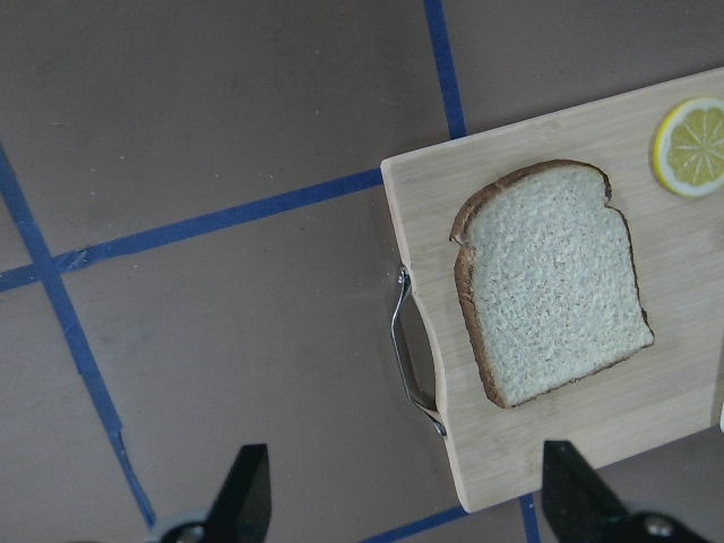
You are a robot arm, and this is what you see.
> what depth is point (24,368) at
Reply in plain English.
The distance between the lens and point (24,368) is 291 mm.
> what is distance of point (661,395) to the camera
Reply in plain English.
The camera is separated from point (661,395) by 355 mm.
> does point (304,500) sit further than 100 mm away from the lens
Yes or no?
yes
> I want to know how far point (562,222) is from the camera. Reply in plain English.
The distance from the camera to point (562,222) comes out to 298 mm.
